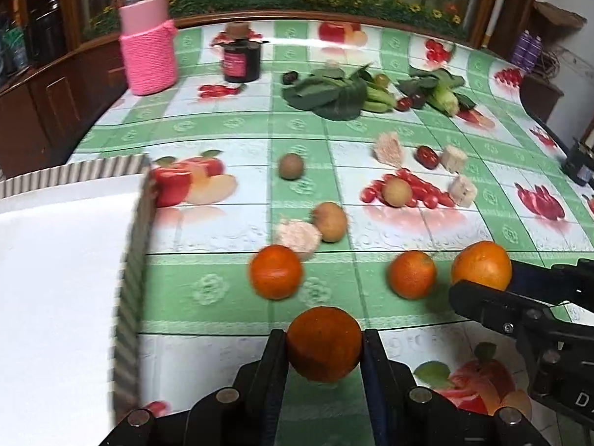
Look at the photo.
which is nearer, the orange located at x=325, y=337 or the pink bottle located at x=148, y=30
Out of the orange located at x=325, y=337 and the pink bottle located at x=148, y=30, closest to the camera is the orange.
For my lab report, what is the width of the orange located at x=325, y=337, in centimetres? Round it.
The estimated width of the orange located at x=325, y=337 is 3 cm.
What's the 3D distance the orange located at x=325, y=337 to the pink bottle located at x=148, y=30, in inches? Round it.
The vector from the orange located at x=325, y=337 to the pink bottle located at x=148, y=30 has a length of 17 in.
